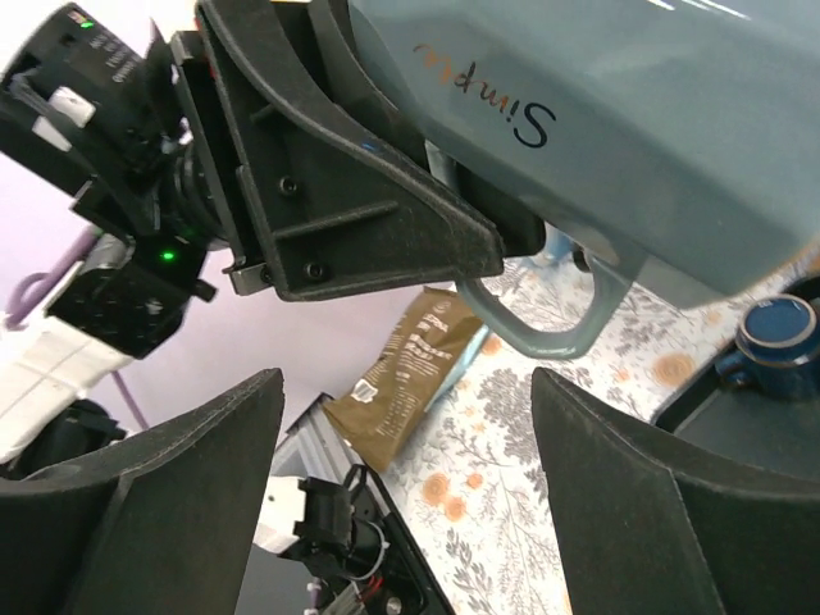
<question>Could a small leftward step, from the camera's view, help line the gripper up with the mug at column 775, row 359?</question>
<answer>No.</answer>
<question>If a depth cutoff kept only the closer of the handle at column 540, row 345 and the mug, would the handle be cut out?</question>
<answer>No.</answer>
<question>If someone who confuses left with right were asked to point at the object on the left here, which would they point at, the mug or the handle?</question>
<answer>The mug.</answer>
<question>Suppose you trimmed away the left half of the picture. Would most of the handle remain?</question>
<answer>Yes.</answer>
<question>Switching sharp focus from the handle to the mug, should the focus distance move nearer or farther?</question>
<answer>Farther.</answer>
